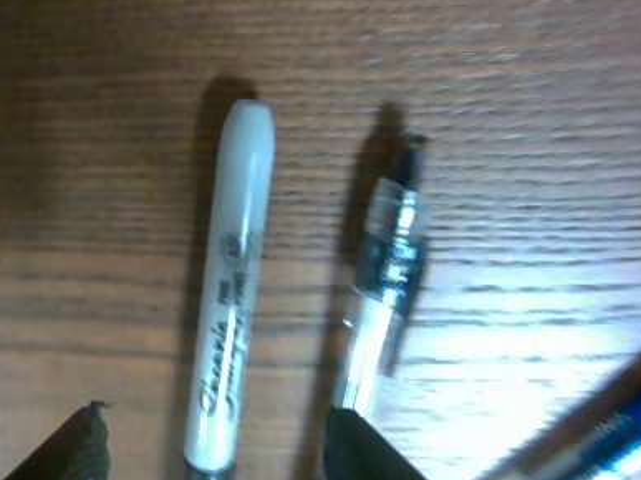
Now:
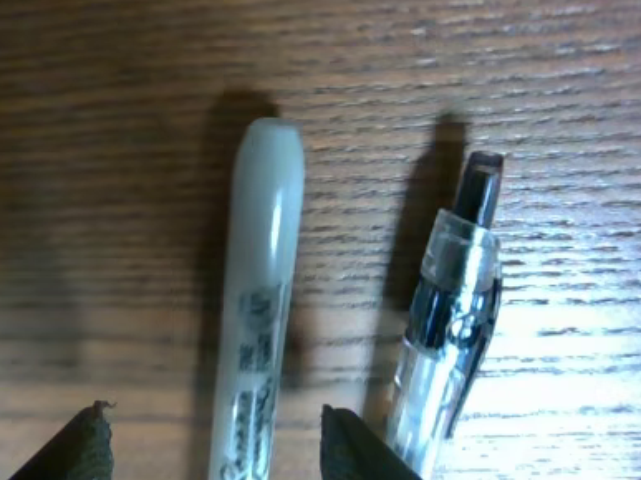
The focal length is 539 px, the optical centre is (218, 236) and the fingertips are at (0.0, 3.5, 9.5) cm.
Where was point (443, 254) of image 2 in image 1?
[383, 213]
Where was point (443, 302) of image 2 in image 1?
[382, 253]
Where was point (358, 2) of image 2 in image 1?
[320, 14]
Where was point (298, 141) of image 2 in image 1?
[271, 119]
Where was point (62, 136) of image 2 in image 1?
[86, 108]
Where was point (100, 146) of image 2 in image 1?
[116, 118]
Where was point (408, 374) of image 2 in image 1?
[356, 317]
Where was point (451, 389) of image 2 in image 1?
[390, 329]
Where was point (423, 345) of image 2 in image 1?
[367, 289]
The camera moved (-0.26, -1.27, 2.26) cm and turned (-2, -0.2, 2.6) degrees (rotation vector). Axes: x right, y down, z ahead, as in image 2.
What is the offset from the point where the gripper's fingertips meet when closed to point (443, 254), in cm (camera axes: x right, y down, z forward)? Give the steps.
Match in image 1: (383, 213)
Lens distortion: small
With the camera's turn undone = (383, 213) rotated by (2, 0.2, -2.6) degrees = (384, 187)
Disparity in y = 187 - 254 = -67 px
Pixels from centre = 187 - 236 = -49 px
Depth = (focal length * move down - pixels from centre * move ahead) / disparity = (539 * (-1.27) - (-49) * 2.26) / (-67) = (-684.53 - (-110.74)) / (-67) = -573.79 / (-67) = 8.6 cm
Right of the camera = (x - centre x) * depth / focal length = (443 - 218) * 8.6 / 539 = 3.6 cm
Down from the camera = (y - centre y) * depth / focal length = (254 - 236) * 8.6 / 539 = 0.3 cm
Offset = (right, down, depth) - fingertips = (3.6, 0.3, 8.6) - (0.0, 3.5, 9.5) = (3.6, -3.2, -0.9) cm
Between the fingers? no
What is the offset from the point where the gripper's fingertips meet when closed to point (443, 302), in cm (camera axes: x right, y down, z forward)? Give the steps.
Match in image 1: (382, 253)
Lens distortion: small
With the camera's turn undone = (382, 253) rotated by (2, 0.2, -2.6) degrees = (384, 227)
Disparity in y = 227 - 302 = -75 px
Pixels from centre = 227 - 236 = -9 px
Depth = (focal length * move down - pixels from centre * move ahead) / disparity = (539 * (-1.27) - (-9) * 2.26) / (-75) = (-684.53 - (-20.34)) / (-75) = -664.19 / (-75) = 8.9 cm
Right of the camera = (x - centre x) * depth / focal length = (443 - 218) * 8.9 / 539 = 3.7 cm
Down from the camera = (y - centre y) * depth / focal length = (302 - 236) * 8.9 / 539 = 1.1 cm
Offset = (right, down, depth) - fingertips = (3.7, 1.1, 8.9) - (0.0, 3.5, 9.5) = (3.7, -2.4, -0.6) cm
Between the fingers? no
